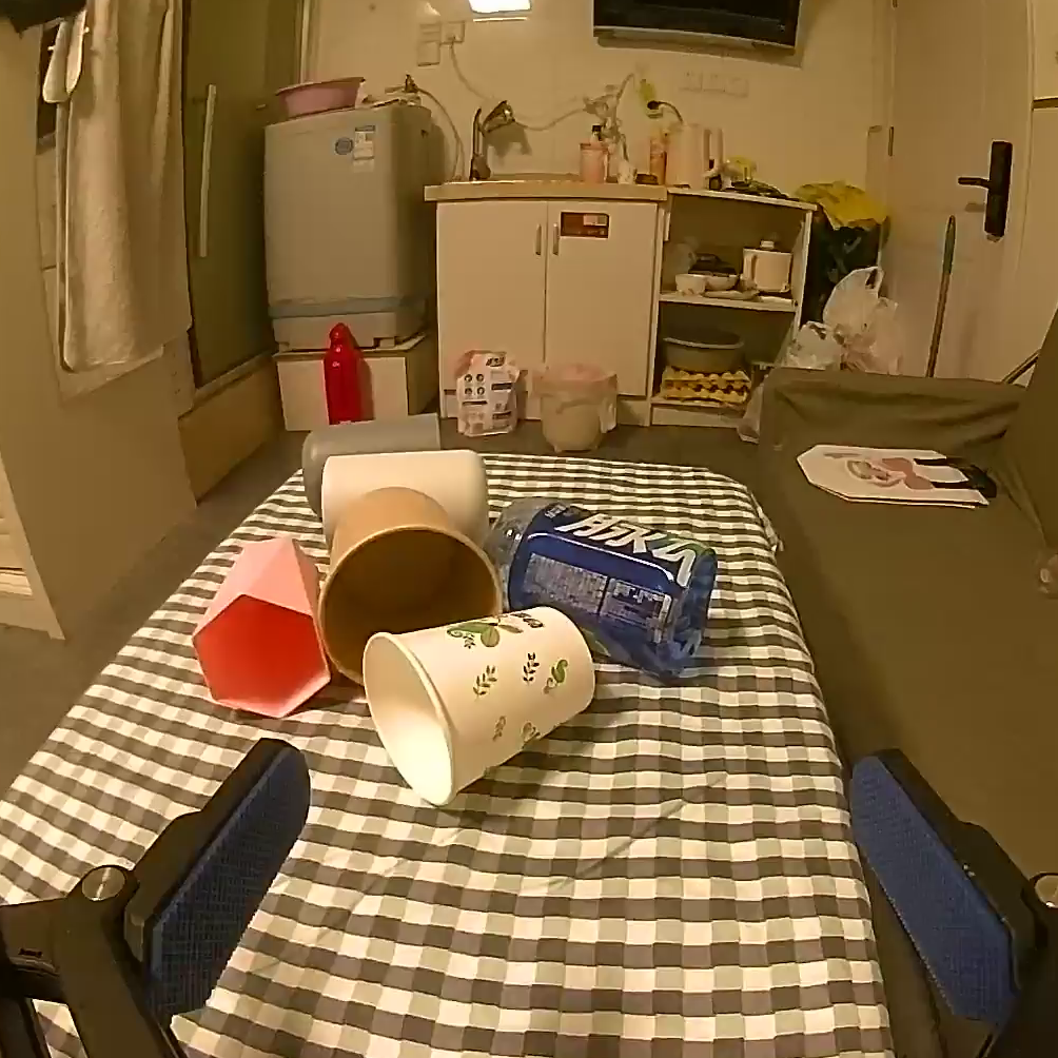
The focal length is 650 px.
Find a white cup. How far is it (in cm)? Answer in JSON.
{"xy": [463, 696], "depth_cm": 22.7}
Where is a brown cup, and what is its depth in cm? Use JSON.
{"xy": [404, 571], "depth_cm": 32.5}
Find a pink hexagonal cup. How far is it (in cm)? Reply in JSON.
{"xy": [263, 662], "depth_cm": 27.4}
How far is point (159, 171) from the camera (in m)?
1.056
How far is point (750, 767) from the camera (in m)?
0.268
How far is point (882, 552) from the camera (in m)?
0.842
